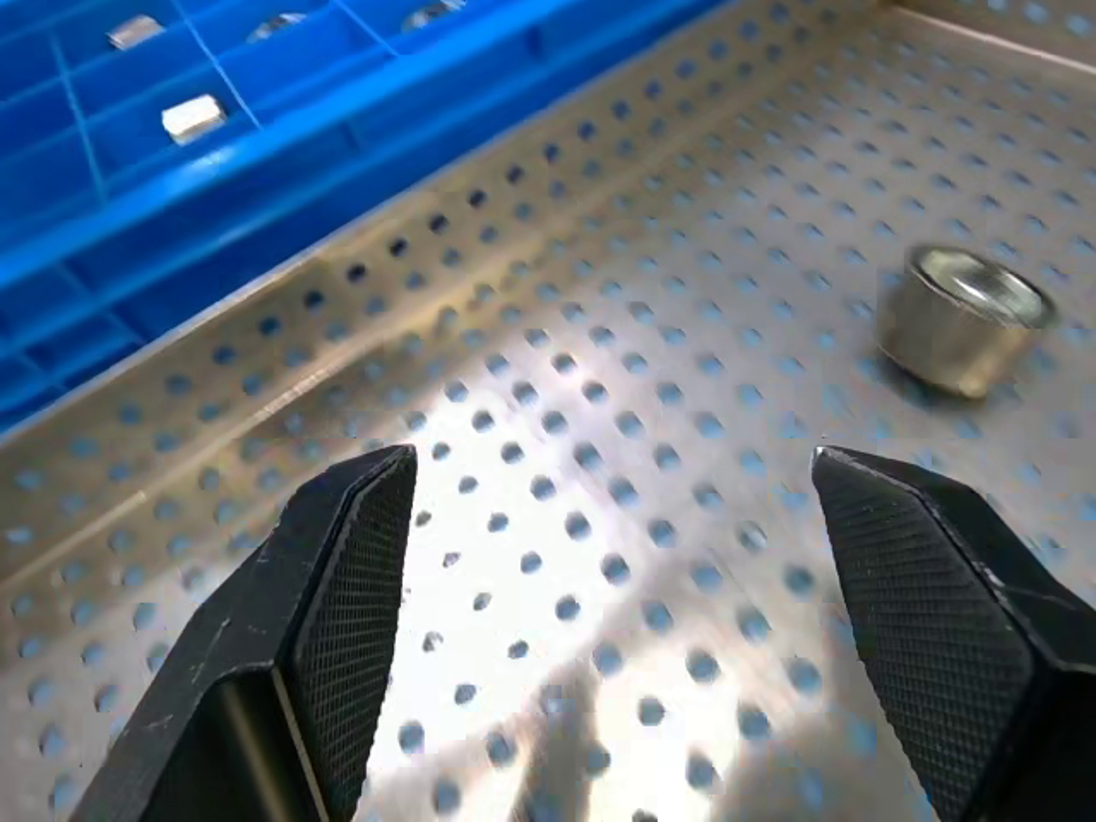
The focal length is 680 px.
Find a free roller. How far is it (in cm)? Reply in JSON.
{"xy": [963, 317], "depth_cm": 14.8}
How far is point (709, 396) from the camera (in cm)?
17.9
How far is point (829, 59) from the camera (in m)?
0.236
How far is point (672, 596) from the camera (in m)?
0.152
